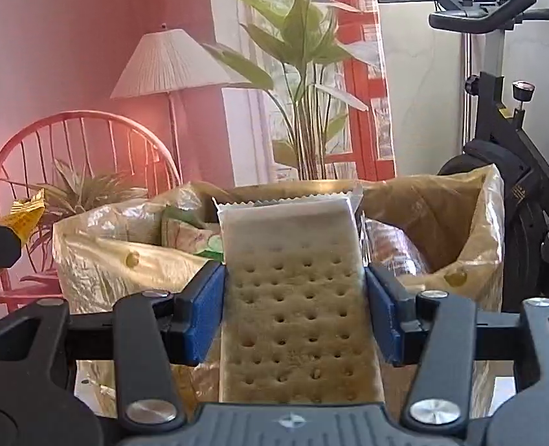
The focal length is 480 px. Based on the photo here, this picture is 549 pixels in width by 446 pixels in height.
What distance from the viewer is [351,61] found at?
39.87 inches

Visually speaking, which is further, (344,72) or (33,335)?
(344,72)

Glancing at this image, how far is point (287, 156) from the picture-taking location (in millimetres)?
1021

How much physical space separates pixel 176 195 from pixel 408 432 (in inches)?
16.89

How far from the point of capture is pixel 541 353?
6.9 centimetres

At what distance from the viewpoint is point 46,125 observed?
844 millimetres

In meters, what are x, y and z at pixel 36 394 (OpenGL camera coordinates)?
(-0.034, -0.026, -0.061)

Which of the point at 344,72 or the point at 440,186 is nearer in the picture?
the point at 440,186

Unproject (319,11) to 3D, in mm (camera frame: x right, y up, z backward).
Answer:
(95, 448, -959)

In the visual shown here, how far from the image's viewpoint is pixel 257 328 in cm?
12.8

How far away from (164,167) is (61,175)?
0.682 feet

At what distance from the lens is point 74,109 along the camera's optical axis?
2.799 ft

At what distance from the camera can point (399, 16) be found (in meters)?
1.344

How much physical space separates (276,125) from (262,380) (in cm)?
90.8

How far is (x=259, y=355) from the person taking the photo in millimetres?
125

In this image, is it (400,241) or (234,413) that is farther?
(400,241)

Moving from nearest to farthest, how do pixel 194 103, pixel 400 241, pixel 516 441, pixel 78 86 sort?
pixel 516 441, pixel 400 241, pixel 78 86, pixel 194 103

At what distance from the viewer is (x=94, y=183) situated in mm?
902

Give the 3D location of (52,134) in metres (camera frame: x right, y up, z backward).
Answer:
(-0.429, 0.159, -0.852)

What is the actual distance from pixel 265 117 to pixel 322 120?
5.17 inches

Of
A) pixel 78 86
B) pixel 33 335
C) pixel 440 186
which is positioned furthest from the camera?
pixel 78 86

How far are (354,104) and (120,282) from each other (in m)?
0.854

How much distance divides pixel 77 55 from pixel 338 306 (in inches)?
34.20
